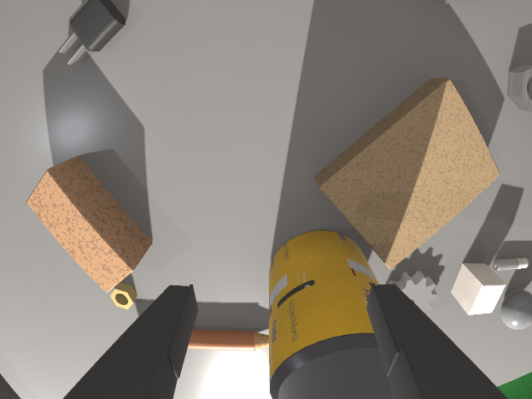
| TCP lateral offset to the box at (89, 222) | 121 mm left |
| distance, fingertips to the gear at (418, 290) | 173 mm |
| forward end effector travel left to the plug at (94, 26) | 100 mm |
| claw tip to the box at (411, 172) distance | 122 mm |
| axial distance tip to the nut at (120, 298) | 98 mm |
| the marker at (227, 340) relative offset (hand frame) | 47 mm left / 127 mm down / 88 mm forward |
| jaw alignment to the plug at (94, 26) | 116 mm left / 115 mm up |
